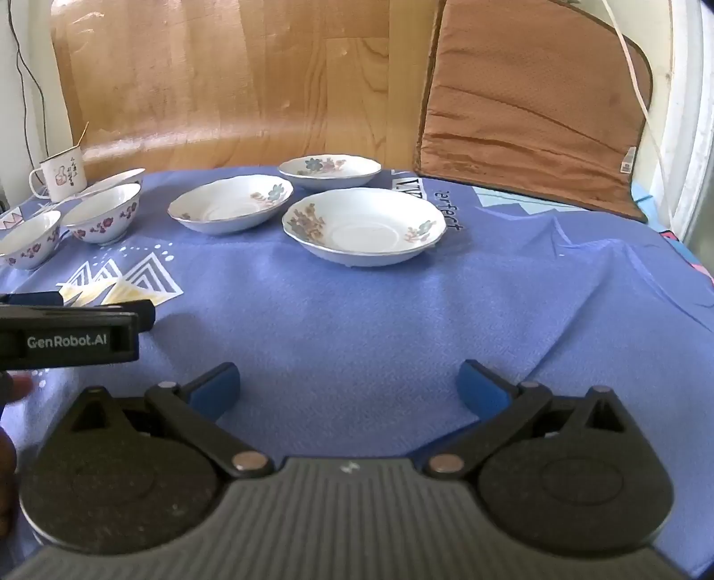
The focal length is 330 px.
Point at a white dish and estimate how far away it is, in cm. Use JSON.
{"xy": [360, 226], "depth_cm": 28.5}
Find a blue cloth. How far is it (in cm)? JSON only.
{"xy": [348, 361], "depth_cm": 17.8}
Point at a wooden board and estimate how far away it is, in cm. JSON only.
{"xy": [187, 83], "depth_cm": 42.4}
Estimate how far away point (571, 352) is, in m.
0.17
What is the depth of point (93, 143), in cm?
49.1
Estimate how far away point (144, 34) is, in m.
0.36
